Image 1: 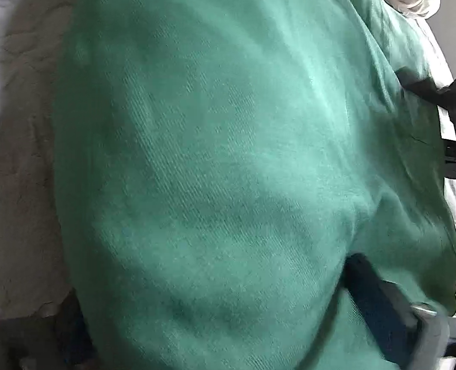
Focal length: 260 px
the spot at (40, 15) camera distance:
76mm
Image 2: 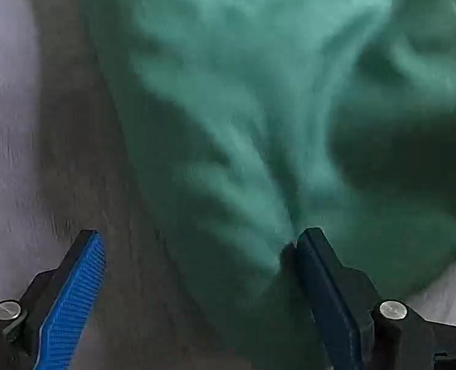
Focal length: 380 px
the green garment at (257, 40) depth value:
126mm
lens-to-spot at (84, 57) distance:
150mm
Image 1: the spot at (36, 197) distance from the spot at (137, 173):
45mm
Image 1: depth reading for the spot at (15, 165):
69mm
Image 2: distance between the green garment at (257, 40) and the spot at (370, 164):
68mm
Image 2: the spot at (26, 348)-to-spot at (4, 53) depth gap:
76mm
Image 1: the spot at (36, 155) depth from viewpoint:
73mm
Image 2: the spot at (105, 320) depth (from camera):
138mm
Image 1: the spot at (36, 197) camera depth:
71mm
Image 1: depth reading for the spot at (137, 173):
58mm
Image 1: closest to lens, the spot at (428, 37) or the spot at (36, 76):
the spot at (36, 76)
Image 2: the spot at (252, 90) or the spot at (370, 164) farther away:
the spot at (370, 164)
